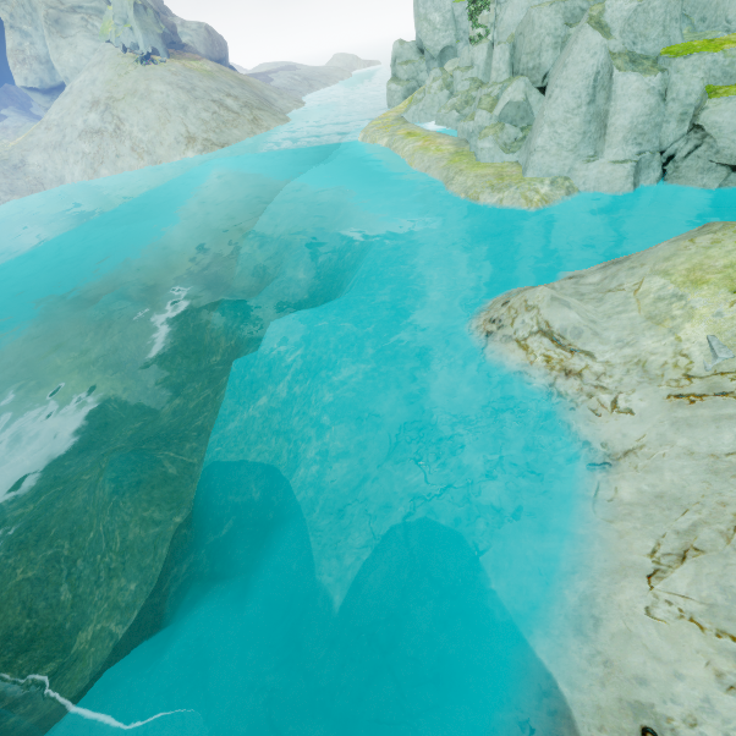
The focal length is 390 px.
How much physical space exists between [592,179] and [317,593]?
13909 mm

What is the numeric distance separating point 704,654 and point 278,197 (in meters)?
25.1

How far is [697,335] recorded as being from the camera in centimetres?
572

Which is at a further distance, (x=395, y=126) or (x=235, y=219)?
(x=235, y=219)

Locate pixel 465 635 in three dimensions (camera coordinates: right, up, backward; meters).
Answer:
(1.14, -3.11, -4.55)

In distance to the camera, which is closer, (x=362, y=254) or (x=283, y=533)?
(x=283, y=533)

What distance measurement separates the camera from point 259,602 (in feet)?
19.7

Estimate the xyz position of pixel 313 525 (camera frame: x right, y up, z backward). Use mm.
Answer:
(-962, -2782, -6924)

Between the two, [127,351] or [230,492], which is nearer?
[230,492]

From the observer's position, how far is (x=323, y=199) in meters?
20.7

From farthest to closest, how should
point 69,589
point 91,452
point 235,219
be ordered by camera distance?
point 235,219
point 91,452
point 69,589

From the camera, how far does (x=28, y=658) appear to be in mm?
10961

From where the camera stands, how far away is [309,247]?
18.0 m

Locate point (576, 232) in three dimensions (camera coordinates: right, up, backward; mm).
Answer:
(6290, 4083, -11837)

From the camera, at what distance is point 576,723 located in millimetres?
3494

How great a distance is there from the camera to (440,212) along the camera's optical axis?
14.2 meters

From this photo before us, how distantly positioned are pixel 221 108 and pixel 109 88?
8694mm

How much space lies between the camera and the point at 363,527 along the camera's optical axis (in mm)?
6396

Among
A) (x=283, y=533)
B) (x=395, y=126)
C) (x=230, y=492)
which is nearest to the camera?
(x=283, y=533)

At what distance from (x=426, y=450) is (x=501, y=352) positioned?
2.38 m

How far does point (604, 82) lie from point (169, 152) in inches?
1222

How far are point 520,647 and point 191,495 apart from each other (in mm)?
10430

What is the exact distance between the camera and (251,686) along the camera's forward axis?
5067 mm
